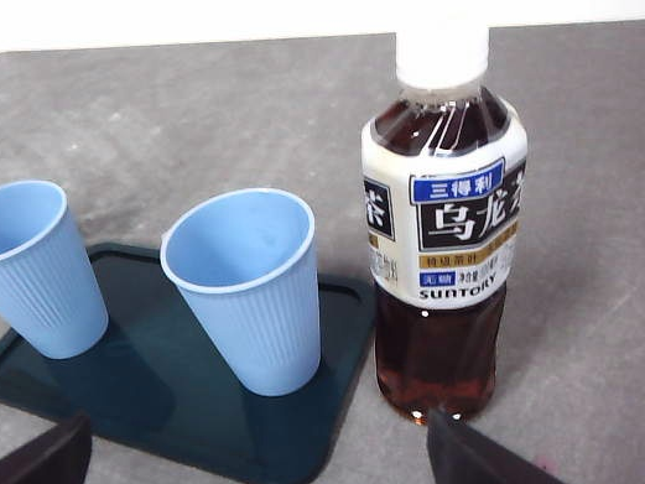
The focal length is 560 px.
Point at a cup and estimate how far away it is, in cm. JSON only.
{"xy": [239, 259], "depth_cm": 33.6}
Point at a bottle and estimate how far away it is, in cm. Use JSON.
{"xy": [445, 151], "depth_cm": 19.7}
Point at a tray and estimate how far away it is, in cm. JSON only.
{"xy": [156, 389], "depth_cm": 36.5}
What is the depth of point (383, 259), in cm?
24.3
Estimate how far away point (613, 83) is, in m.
0.499
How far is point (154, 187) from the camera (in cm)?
54.0
